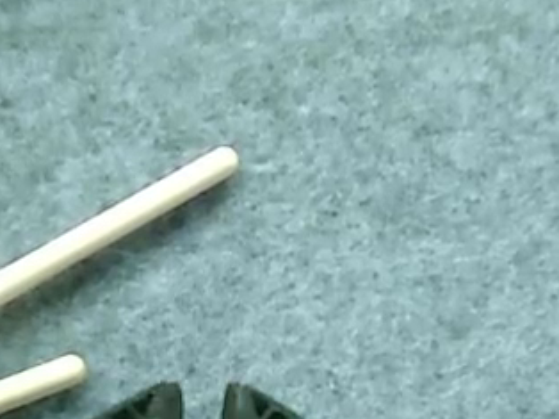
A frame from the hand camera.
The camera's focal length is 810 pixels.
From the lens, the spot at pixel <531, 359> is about 226mm away.
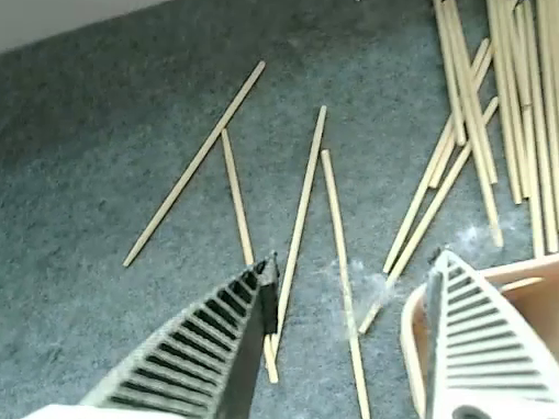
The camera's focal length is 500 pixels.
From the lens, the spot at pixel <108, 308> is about 360mm away.
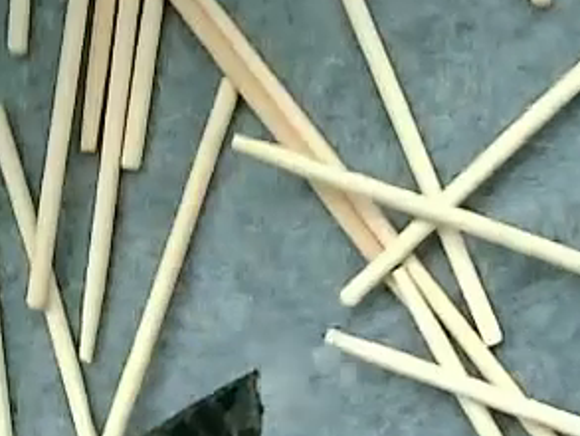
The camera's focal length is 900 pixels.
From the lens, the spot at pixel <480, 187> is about 237mm away.
